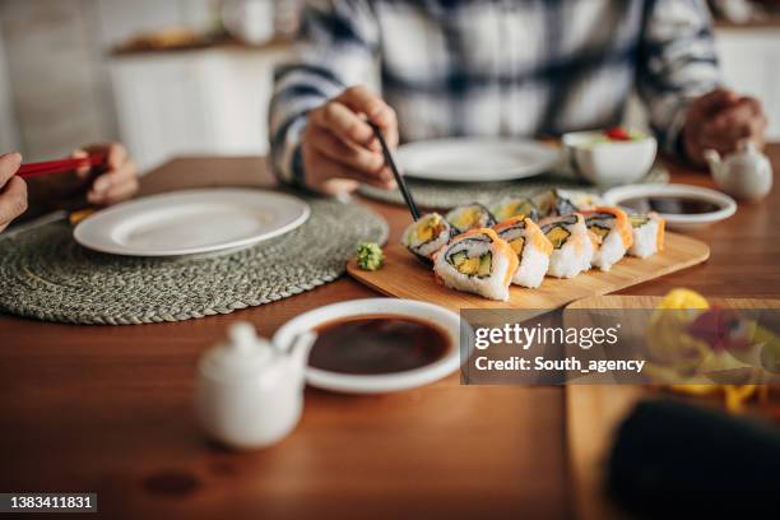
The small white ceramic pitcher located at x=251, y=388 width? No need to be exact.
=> 67 millimeters.
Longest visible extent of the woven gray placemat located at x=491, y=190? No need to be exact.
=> 315 millimeters.
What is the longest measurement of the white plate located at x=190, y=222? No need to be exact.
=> 223 millimeters.
